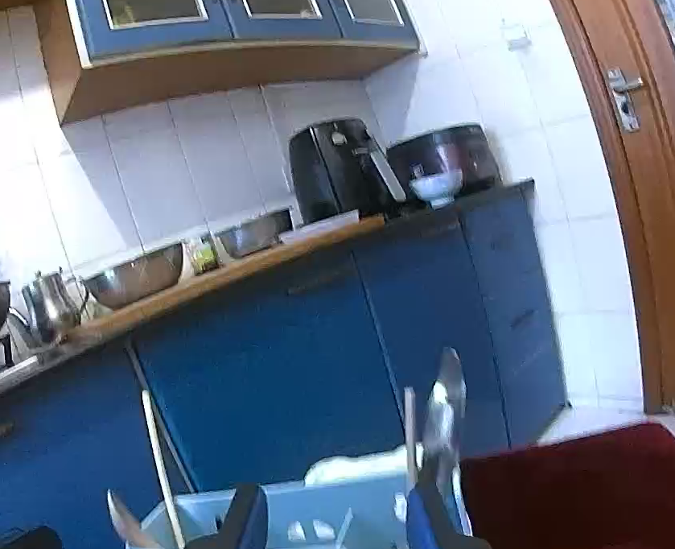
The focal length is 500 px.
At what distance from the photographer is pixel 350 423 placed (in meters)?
0.928

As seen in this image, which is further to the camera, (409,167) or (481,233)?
(409,167)

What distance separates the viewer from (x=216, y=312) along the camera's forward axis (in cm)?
78.0

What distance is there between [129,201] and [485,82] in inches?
44.35

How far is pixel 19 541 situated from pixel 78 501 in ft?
1.761

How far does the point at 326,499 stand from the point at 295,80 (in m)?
1.555

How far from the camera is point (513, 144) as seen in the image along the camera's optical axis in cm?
147.4

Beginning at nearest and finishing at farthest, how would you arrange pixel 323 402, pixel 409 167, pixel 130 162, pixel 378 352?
pixel 323 402 → pixel 378 352 → pixel 130 162 → pixel 409 167

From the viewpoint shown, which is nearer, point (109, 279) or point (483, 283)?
point (109, 279)

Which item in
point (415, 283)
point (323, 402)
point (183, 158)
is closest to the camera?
point (323, 402)

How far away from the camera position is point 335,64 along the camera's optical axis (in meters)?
1.541

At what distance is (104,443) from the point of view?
0.632m

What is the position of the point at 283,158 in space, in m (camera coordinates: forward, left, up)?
(1.541, 0.168, 0.374)

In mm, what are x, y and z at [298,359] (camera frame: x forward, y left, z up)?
(871, 69, -151)

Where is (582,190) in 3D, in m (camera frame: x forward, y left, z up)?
(1.350, -0.730, 0.281)

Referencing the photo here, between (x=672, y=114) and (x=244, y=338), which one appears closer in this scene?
(x=244, y=338)

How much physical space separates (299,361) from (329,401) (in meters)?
0.103

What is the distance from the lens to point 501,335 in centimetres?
130.7

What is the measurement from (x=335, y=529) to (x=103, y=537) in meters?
0.544

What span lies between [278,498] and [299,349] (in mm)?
608

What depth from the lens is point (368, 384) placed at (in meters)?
0.971

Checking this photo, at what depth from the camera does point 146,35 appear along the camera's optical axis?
3.138ft

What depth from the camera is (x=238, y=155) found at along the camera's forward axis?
143.6 centimetres
